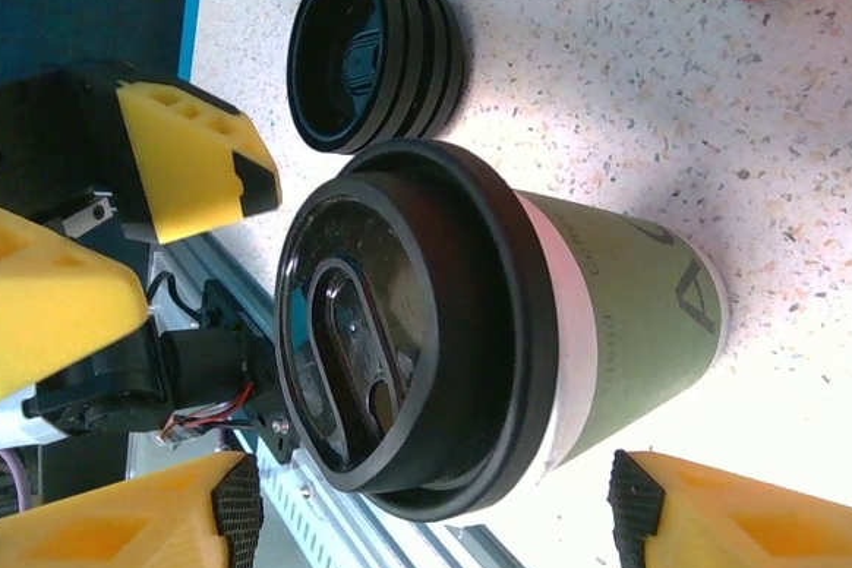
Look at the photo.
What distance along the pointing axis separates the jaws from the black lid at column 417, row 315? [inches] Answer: 1.0
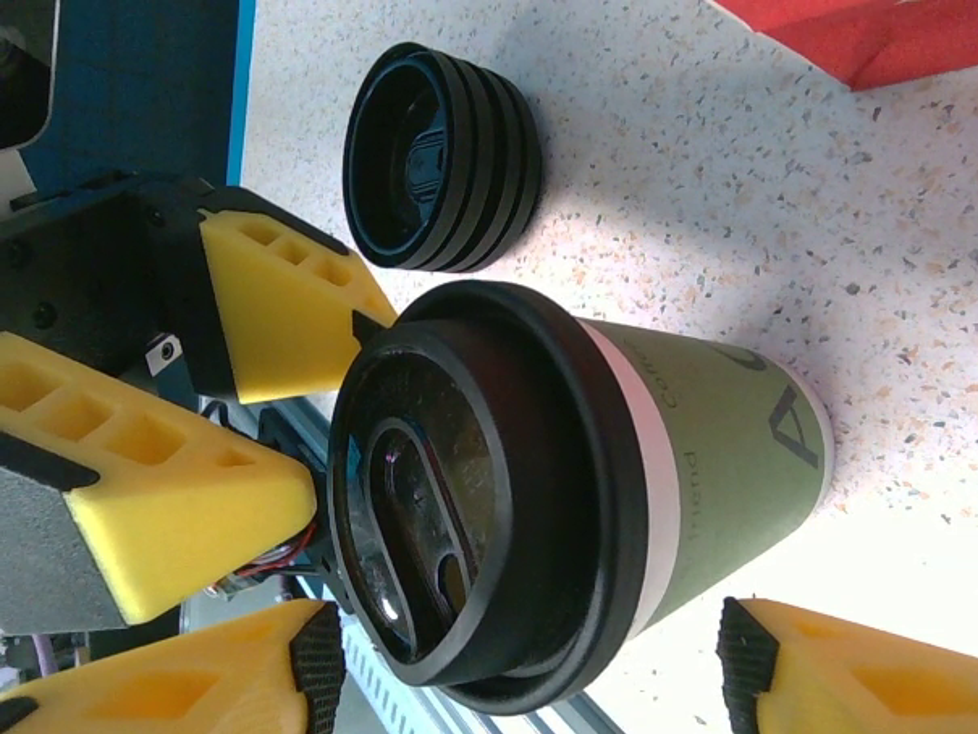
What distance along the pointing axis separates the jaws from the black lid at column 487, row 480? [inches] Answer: 0.7
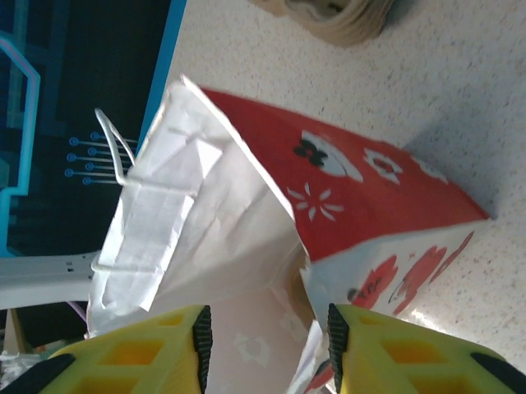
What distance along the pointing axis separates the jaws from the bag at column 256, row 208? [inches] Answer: 6.5
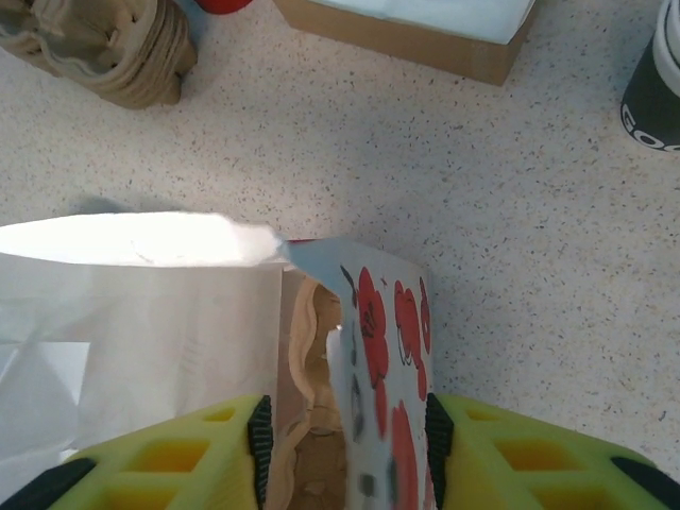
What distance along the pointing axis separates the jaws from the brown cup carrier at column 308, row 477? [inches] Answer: 5.7
